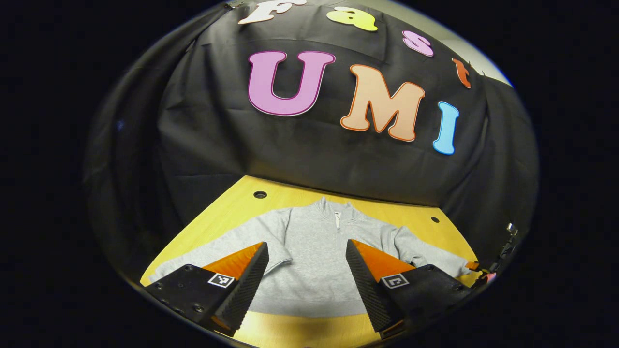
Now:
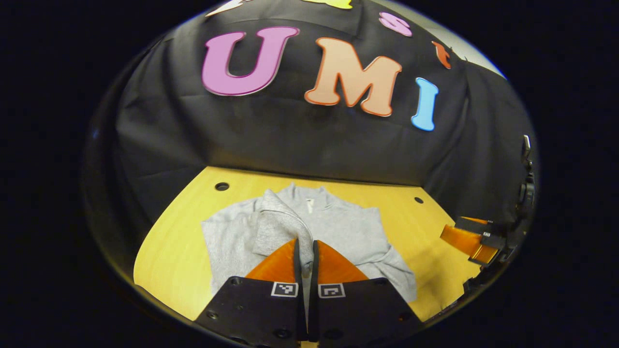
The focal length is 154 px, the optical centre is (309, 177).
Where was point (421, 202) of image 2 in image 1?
[437, 221]
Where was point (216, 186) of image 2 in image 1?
[255, 194]
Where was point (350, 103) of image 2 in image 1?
[378, 129]
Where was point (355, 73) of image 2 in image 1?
[383, 100]
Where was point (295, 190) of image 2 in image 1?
[326, 203]
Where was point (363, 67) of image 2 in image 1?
[391, 95]
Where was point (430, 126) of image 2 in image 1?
[450, 150]
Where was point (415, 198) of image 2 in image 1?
[431, 217]
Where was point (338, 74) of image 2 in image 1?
[369, 102]
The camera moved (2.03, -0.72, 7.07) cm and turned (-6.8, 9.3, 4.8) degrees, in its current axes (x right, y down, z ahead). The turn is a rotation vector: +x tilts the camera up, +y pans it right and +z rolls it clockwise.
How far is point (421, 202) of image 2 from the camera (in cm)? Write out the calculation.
In image 1: (437, 221)
Lens distortion: too large to triangulate
Depth ≈ 57.0 cm
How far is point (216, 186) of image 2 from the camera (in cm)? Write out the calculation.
In image 1: (255, 194)
Lens distortion: too large to triangulate
Depth ≈ 45.6 cm
